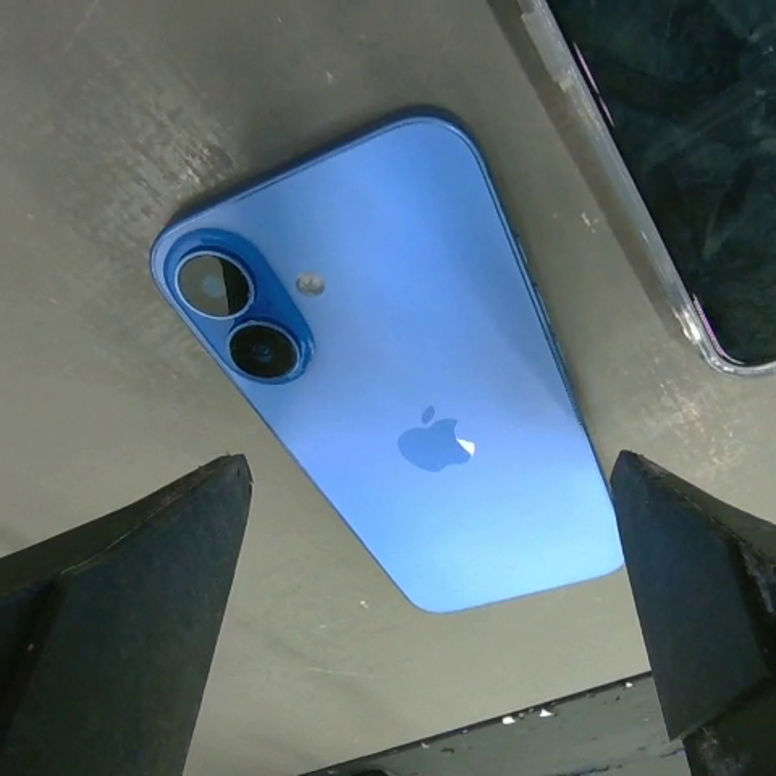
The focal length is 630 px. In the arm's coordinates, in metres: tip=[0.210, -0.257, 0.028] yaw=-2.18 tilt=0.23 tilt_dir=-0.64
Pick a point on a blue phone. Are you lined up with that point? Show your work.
Blue phone: at (356, 290)
Spot straight below the gripper: (428, 448)
Offset right in the image ≈ -0.014 m
Offset up in the image ≈ 0.044 m
Image right, in the arm's axes = (cos(yaw), sin(yaw)) = (cos(-2.18), sin(-2.18)) = (-0.572, -0.820)
Image up, in the arm's axes = (-sin(yaw), cos(yaw)) = (0.820, -0.572)
Move = offset right × image right + offset up × image up = -0.014 × (-0.572, -0.820) + 0.044 × (0.820, -0.572) = (0.044, -0.014) m
New position = tip + move = (0.210, -0.257) + (0.044, -0.014) = (0.254, -0.271) m
Length of the move = √(0.044² + (-0.014)²) = 0.046 m
Lined up (within 0.02 m)? 0.046 ≥ 0.02, so no
